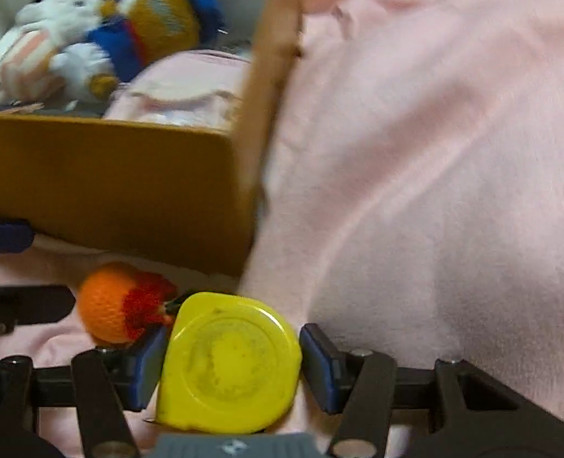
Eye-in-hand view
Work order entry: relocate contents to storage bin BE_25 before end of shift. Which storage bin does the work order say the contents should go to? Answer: BE_25
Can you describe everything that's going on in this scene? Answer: A black gripper with blue-grey pads holds a rounded yellow object that looks like a tape measure, above pale pink fabric. Behind it are a small orange and red fuzzy item and the corner of an open brown box. Inside the box are blurry soft toys in white, blue and yellow, along with something pale pink.
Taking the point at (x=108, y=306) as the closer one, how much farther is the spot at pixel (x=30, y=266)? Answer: 3.5 centimetres
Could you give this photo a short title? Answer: Gripper holding a yellow tape measure
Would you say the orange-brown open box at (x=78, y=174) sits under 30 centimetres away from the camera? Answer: yep
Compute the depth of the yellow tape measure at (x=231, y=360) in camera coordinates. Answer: 12.2 centimetres
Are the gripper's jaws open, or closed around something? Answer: Closed around an object
